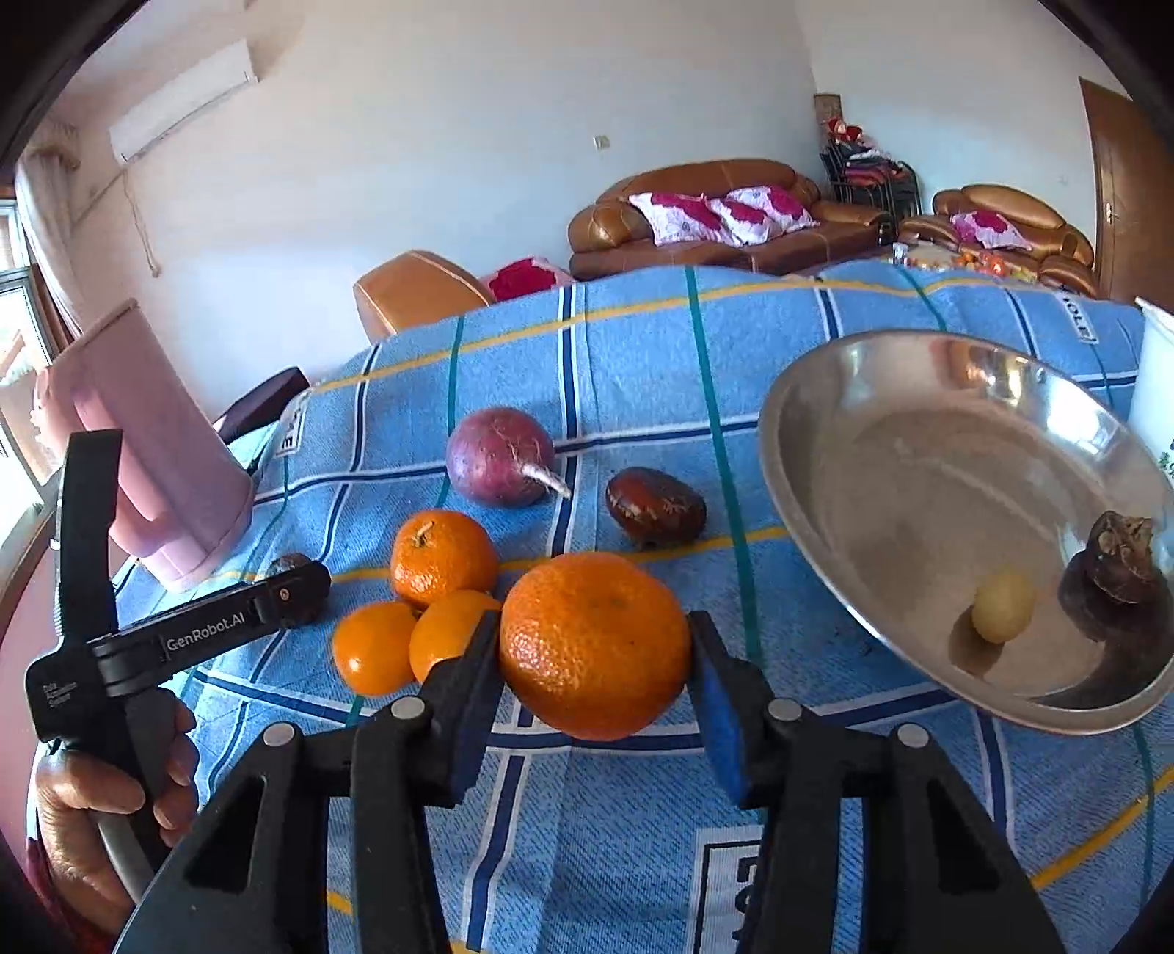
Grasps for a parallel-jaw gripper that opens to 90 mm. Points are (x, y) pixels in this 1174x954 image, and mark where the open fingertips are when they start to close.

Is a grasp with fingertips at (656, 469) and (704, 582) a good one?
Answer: Yes

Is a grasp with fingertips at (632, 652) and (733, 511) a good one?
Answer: No

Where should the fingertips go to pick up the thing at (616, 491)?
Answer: [[601, 567], [694, 478]]

